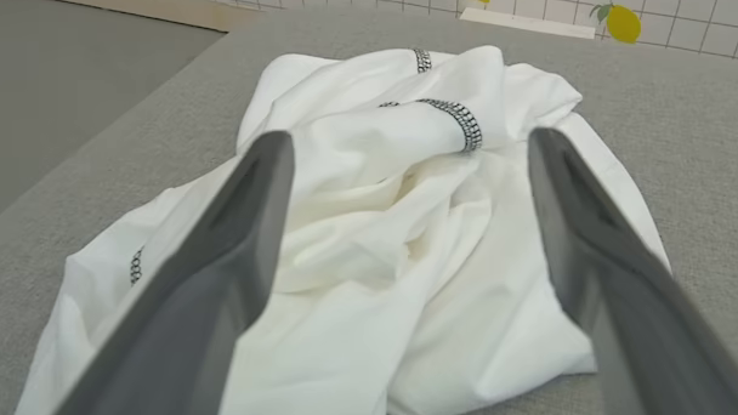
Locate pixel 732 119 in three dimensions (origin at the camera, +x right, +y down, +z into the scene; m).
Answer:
(0.223, -0.054, 0.356)

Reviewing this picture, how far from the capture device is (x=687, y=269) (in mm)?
268

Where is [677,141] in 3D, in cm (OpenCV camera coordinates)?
(17.7, -3.8, 33.8)

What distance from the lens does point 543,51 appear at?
1.405 ft

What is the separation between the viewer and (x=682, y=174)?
0.316 m

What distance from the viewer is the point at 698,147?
33.4 cm

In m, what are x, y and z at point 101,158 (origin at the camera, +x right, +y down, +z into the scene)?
(-0.163, -0.031, 0.365)

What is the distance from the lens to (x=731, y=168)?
31.9cm

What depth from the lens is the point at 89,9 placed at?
4.116ft

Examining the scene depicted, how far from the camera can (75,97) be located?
1013 mm

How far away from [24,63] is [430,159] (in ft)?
3.672

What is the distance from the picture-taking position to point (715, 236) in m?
0.282

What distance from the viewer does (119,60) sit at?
110.2 centimetres
